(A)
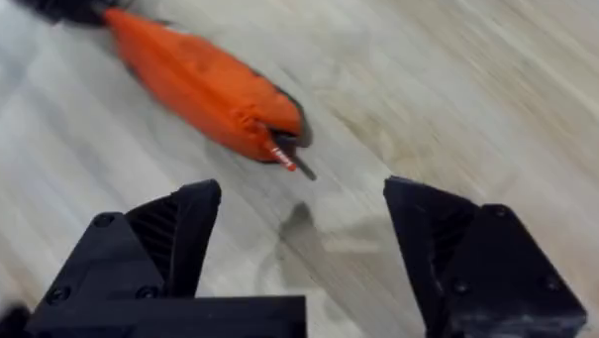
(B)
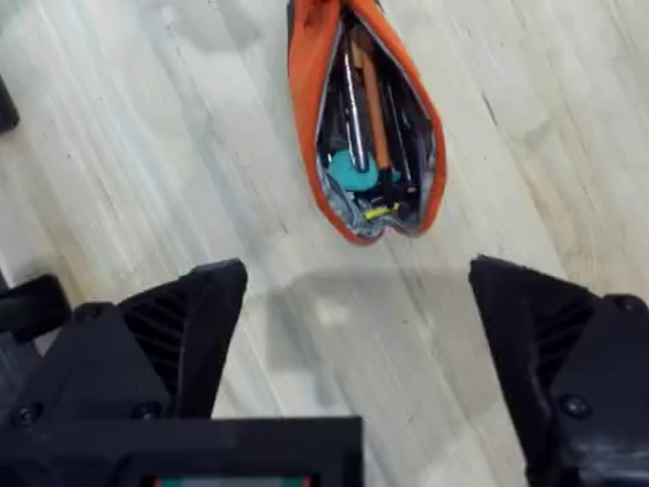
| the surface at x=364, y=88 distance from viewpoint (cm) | 40.0 |
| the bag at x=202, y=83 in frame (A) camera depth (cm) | 32.5 |
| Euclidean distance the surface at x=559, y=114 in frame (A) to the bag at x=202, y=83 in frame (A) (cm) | 35.3 |
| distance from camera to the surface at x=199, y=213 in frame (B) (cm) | 44.0 |
